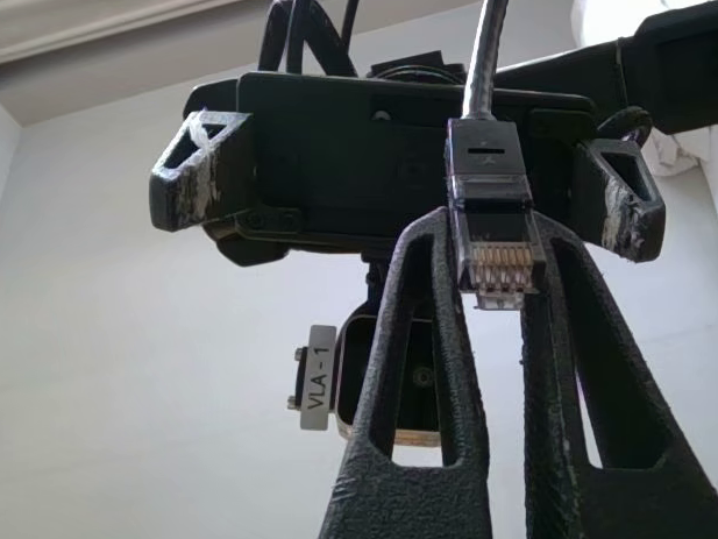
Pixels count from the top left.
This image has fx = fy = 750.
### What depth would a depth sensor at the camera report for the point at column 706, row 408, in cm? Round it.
The depth is 147 cm.

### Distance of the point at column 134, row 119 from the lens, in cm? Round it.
It's 253 cm away.

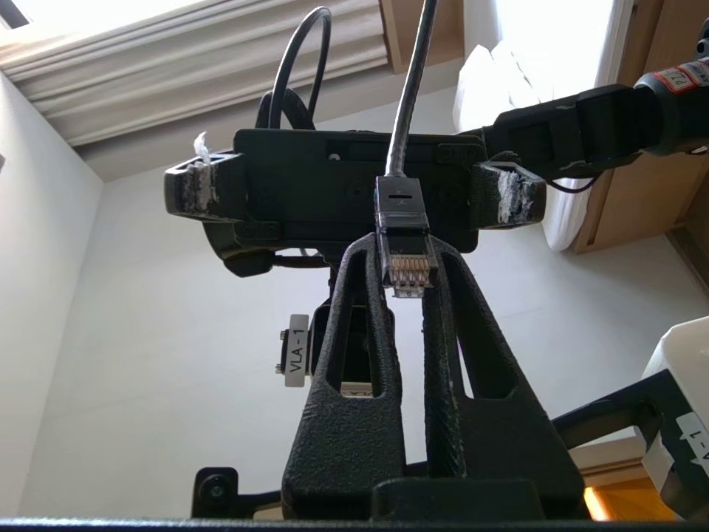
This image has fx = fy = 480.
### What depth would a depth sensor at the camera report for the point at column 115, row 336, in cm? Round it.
The depth is 194 cm.

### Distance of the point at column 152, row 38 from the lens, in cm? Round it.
It's 208 cm away.

